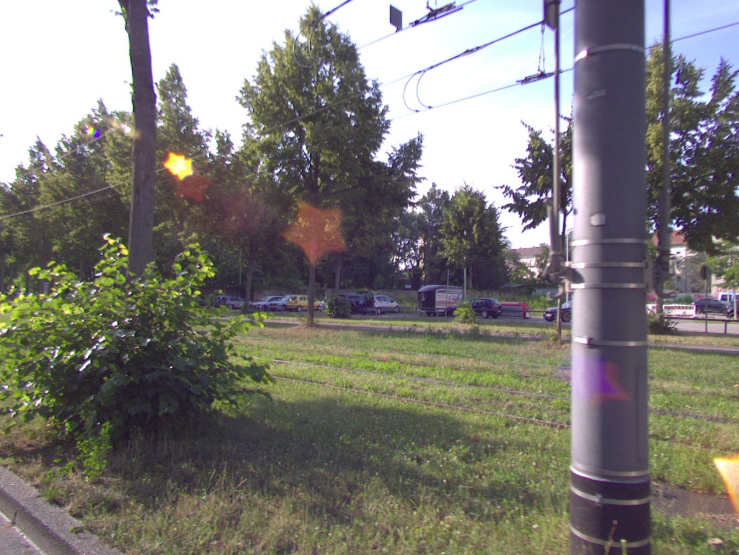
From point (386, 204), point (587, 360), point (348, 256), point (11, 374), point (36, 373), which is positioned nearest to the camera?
point (11, 374)

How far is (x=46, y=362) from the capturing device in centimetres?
1079

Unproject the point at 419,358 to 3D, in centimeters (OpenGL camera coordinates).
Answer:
(114, -179, -1235)

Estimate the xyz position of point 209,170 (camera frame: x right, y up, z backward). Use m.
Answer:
(-7.86, 5.13, -27.17)

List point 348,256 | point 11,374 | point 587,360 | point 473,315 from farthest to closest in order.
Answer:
point 348,256 > point 473,315 > point 587,360 > point 11,374

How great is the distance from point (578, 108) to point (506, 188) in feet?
39.0

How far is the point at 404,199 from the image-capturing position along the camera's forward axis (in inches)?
800

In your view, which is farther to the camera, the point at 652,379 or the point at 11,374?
the point at 652,379

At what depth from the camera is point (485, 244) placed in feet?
89.7

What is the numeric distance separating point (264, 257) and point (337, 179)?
21968mm

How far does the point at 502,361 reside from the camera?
11481mm

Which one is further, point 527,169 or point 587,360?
point 527,169

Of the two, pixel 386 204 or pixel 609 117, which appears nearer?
pixel 609 117

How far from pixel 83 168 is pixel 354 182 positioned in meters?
19.1

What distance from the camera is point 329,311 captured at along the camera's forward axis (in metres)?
34.6

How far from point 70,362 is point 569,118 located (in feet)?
35.9

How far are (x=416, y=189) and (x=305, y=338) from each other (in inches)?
301

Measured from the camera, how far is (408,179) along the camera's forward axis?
19.2 m

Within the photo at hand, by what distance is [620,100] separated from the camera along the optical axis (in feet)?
7.63

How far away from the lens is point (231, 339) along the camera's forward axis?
18.3ft

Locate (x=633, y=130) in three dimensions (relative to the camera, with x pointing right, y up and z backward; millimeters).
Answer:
(1141, 617, -2345)

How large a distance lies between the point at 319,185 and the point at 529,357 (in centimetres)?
1080

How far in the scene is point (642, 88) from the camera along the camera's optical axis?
235 cm
